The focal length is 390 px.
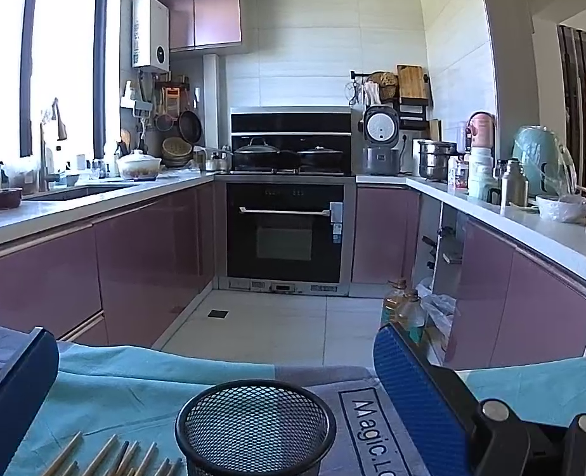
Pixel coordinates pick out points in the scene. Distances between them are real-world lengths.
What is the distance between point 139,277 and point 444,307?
51.31 inches

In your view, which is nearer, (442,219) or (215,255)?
(442,219)

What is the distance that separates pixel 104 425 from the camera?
280 millimetres

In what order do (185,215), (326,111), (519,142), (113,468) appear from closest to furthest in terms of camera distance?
(113,468)
(519,142)
(185,215)
(326,111)

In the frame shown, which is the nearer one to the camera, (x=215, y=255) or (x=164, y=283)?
(x=164, y=283)

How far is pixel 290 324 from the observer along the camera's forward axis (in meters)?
2.15

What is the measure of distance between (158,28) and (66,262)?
2.10 m

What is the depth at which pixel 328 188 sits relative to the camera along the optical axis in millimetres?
2388

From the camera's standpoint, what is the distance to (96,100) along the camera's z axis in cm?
215.8

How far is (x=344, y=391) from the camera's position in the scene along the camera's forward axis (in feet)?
1.19

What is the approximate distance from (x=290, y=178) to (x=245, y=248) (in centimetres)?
55.0

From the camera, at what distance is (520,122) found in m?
1.56

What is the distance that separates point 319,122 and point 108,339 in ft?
6.77

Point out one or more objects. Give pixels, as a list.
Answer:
- black mesh cup (254, 469)

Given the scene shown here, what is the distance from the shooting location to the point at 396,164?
2.45 metres

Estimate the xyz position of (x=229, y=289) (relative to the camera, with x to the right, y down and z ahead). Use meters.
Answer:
(-0.428, 0.355, 2.604)

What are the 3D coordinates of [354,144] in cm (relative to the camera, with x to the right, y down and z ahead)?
(45.4, -65.8, 272.3)

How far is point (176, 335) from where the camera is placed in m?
1.93
